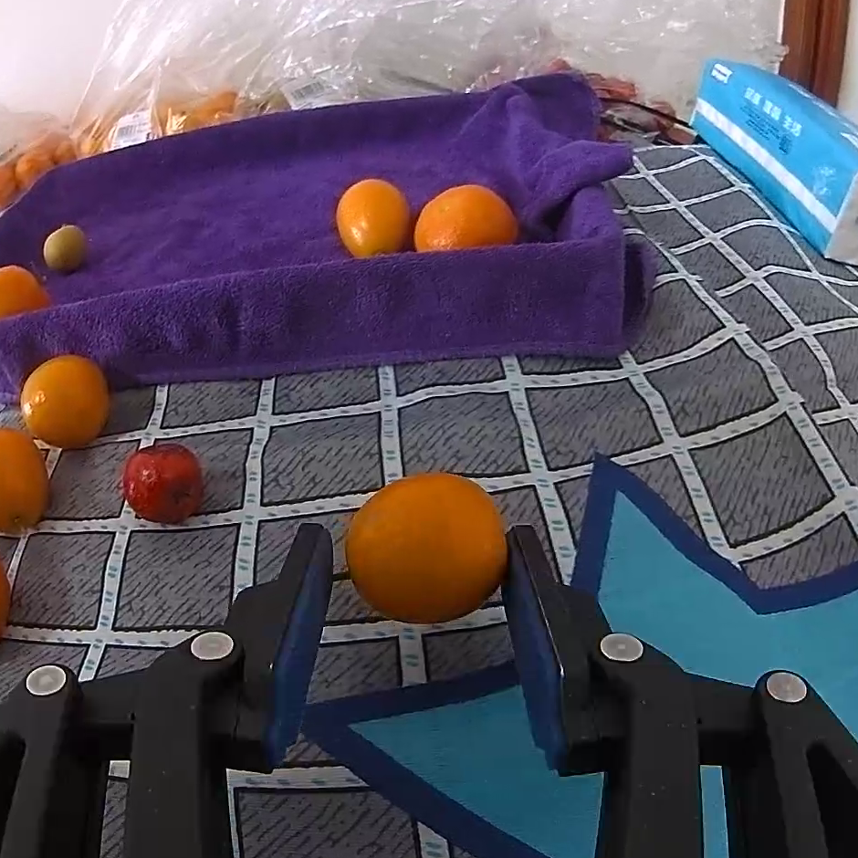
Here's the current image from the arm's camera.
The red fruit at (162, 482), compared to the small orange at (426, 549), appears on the left side in the image.
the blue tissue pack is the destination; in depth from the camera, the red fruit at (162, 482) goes farther
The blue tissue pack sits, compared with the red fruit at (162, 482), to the right in the photo.
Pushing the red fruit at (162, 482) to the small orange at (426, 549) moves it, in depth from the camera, closer
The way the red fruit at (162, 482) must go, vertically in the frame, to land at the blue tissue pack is up.
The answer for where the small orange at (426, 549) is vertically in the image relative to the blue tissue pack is down.
